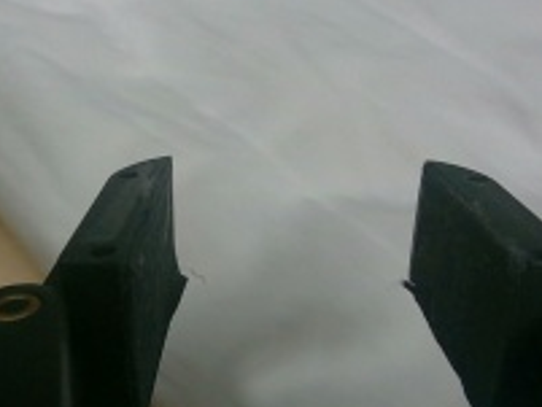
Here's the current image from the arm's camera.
Operator: How much distance separates the camera from the point at (x=241, y=122) in inches?
Robot: 8.9
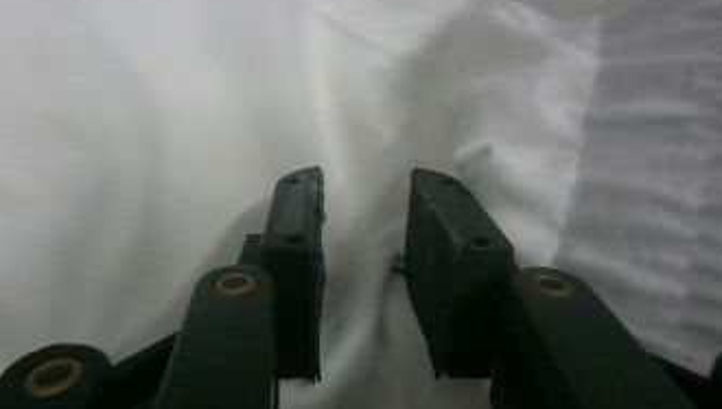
Operator: How much distance separates the camera from the point at (x=246, y=119) in inches?
Robot: 6.2
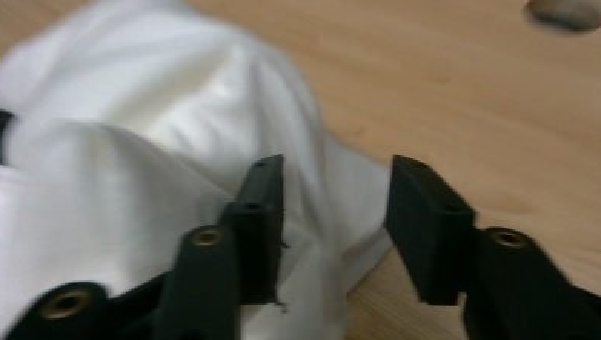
Operator: How much distance separates the camera from the point at (x=438, y=68) in inches?
Robot: 8.6
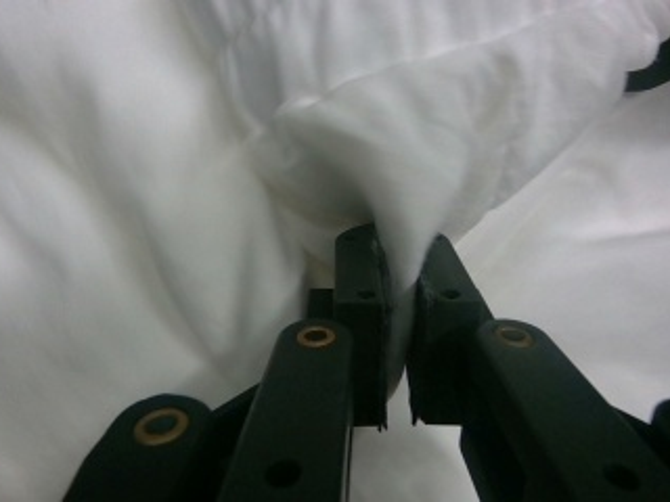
Operator: How much distance separates the camera from the point at (x=214, y=467) in inches?
Robot: 2.4
